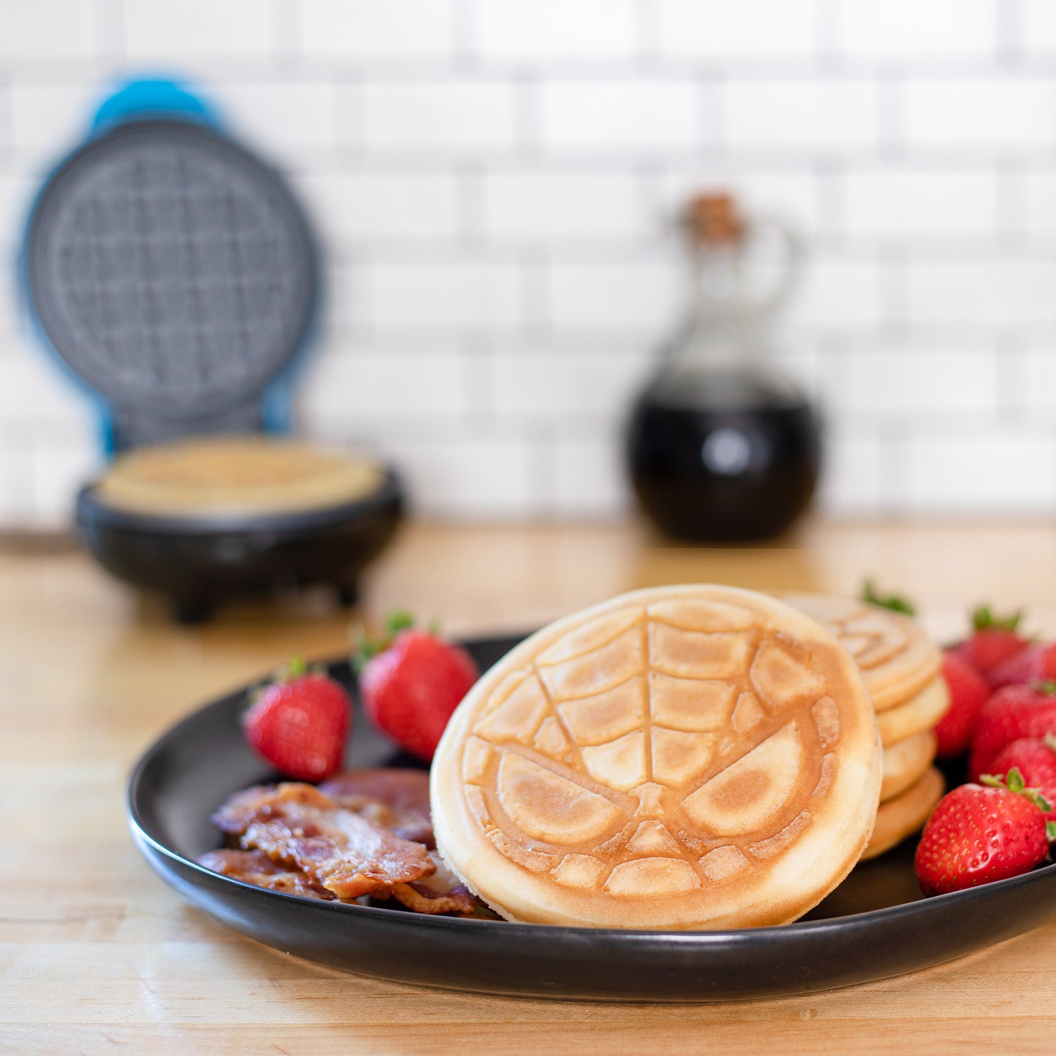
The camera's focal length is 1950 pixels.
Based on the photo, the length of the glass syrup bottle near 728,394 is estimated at 14.4 cm.
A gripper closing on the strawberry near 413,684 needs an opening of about 3.5 cm.
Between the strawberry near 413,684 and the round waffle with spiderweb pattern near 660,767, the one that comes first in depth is the round waffle with spiderweb pattern.
